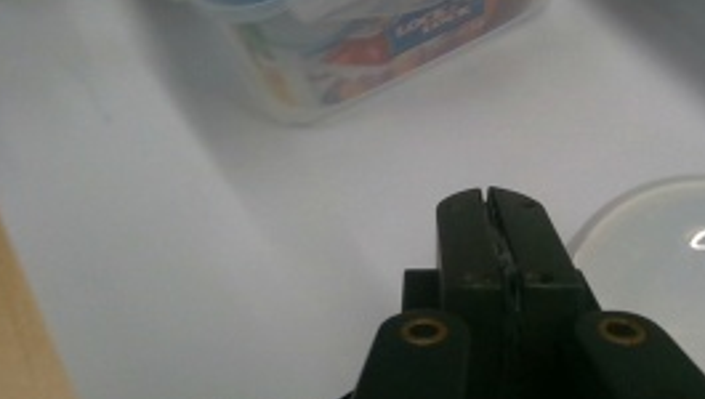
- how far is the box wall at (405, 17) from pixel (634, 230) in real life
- approximately 3.6 inches
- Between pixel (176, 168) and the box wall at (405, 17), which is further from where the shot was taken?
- pixel (176, 168)
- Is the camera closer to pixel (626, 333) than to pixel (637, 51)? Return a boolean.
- true
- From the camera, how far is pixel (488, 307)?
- approximately 3.0 inches
